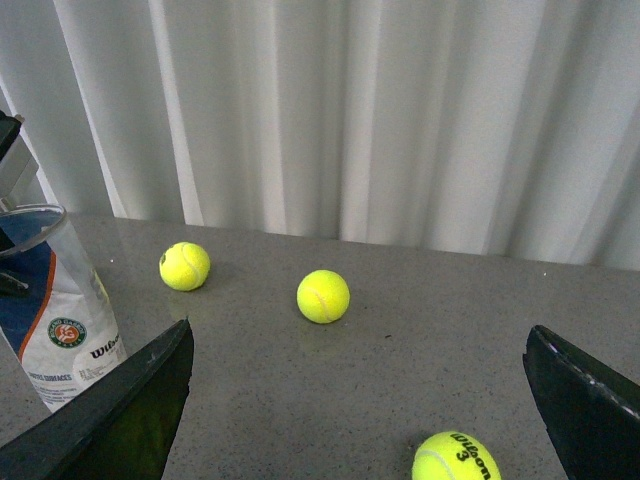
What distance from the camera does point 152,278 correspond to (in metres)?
0.59

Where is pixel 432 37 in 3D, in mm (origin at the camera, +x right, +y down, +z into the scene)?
(151, -280, 534)

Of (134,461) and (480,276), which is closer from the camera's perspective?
(134,461)

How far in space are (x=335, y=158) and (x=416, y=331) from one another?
0.31m

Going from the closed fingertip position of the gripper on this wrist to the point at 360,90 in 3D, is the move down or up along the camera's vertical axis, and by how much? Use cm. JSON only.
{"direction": "up", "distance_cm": 24.5}

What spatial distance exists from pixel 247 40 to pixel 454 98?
309 millimetres

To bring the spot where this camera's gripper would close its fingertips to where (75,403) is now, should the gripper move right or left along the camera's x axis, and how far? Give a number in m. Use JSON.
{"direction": "left", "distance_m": 0.051}

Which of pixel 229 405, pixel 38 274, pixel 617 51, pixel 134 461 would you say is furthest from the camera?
pixel 617 51

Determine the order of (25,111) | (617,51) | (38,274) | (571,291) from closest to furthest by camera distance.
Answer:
(38,274)
(617,51)
(571,291)
(25,111)

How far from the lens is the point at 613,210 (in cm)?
62.3

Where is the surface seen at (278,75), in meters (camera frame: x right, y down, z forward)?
(-0.059, -0.240, 0.563)

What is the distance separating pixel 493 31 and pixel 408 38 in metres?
0.11

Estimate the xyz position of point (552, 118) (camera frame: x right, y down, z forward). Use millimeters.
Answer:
(340, -185, 578)

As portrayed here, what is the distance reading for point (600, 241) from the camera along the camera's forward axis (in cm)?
65.6

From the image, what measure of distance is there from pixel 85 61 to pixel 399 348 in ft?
1.97

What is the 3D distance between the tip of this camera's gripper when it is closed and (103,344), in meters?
0.30

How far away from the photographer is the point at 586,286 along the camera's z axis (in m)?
0.60

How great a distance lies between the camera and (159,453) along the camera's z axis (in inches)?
3.30

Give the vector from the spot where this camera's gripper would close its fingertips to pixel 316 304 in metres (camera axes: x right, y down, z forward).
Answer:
(-0.013, 0.051, 0.392)

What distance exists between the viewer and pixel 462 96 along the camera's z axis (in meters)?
0.57

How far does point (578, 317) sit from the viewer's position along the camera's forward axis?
54.0 cm

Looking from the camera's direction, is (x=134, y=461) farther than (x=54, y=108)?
No

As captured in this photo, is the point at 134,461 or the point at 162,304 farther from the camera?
the point at 162,304

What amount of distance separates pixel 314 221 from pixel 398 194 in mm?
158

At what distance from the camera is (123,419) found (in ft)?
0.23

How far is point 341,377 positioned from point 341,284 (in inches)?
4.69

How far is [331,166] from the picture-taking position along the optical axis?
0.66 m
